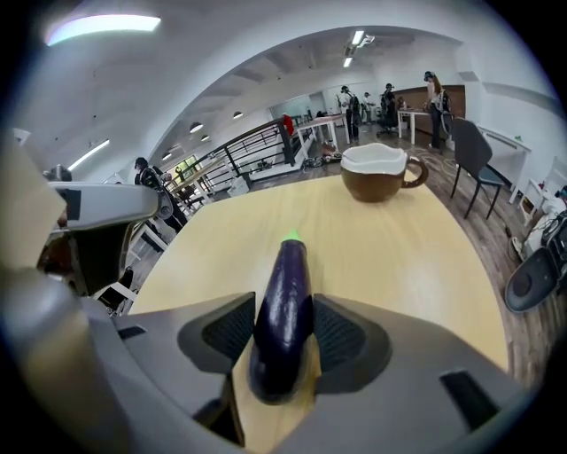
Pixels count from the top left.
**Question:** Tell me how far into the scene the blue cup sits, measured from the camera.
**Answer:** Not visible

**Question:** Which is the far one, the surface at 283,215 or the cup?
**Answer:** The surface at 283,215

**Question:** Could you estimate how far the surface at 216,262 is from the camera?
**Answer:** 21 centimeters

